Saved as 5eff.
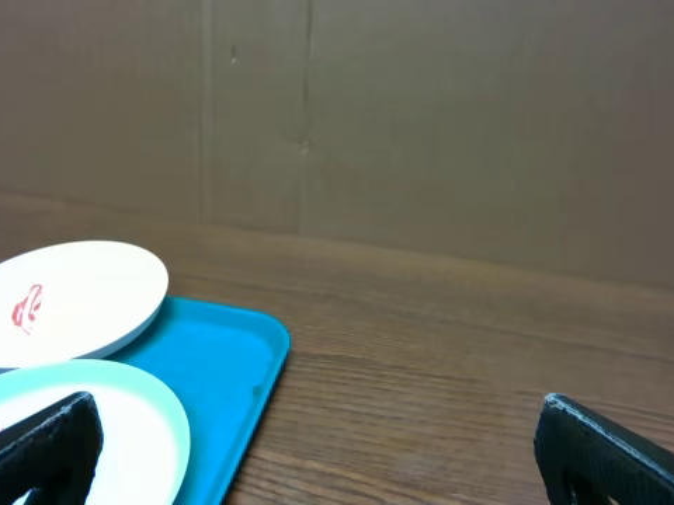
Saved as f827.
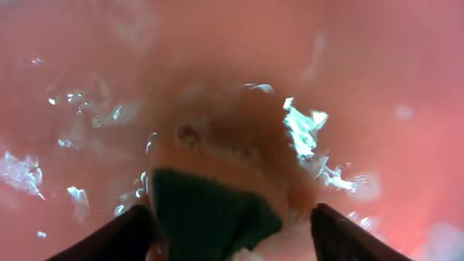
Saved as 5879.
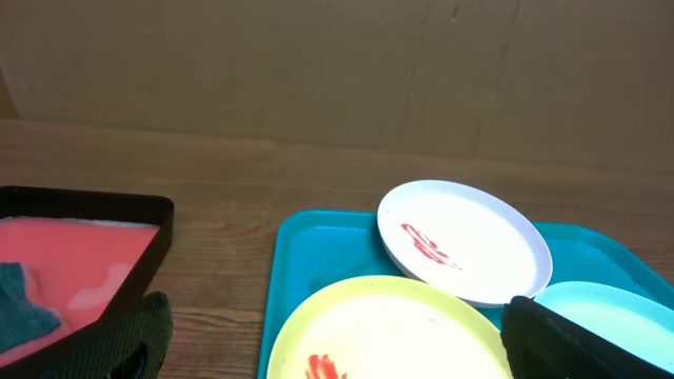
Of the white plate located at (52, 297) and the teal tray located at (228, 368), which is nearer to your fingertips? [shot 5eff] teal tray
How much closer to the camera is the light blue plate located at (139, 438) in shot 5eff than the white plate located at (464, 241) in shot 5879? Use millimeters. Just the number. 89
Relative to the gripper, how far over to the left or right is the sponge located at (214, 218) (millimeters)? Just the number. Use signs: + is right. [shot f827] -6
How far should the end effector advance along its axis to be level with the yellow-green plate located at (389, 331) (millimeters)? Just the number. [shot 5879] 132
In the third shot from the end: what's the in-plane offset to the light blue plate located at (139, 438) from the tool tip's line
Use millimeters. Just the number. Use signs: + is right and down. [-119, +170]
